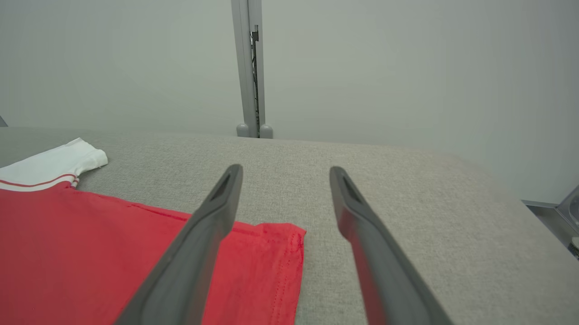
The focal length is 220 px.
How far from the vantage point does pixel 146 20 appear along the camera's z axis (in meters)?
0.514

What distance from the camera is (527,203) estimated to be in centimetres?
67.6

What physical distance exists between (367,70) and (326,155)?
12.49 inches

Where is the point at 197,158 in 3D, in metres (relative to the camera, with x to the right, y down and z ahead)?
(-0.126, -0.003, 0.309)

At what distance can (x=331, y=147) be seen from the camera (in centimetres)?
35.5

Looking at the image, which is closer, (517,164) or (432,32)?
(432,32)

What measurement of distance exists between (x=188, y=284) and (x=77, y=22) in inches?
31.25

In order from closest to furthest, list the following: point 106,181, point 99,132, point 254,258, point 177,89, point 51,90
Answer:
point 254,258, point 106,181, point 99,132, point 177,89, point 51,90

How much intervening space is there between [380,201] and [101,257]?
0.906 feet

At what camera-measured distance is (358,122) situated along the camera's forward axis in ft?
2.002

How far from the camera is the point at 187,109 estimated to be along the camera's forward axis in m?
0.643

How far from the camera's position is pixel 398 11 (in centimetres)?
45.2

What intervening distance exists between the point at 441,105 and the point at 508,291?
0.501 metres

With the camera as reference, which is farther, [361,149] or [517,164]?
[517,164]

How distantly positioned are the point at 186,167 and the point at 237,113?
1.229 ft

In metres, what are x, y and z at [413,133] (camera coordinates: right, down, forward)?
(0.351, -0.073, 0.608)

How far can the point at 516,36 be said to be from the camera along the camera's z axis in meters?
0.442

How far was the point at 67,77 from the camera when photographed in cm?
62.5

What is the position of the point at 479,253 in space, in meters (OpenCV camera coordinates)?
(0.183, 0.090, 0.202)

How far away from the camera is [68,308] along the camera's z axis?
147mm

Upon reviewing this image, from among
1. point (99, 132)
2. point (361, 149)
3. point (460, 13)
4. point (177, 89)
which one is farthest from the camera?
point (177, 89)

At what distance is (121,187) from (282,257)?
0.212 meters

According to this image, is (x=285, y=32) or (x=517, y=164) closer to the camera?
(x=285, y=32)
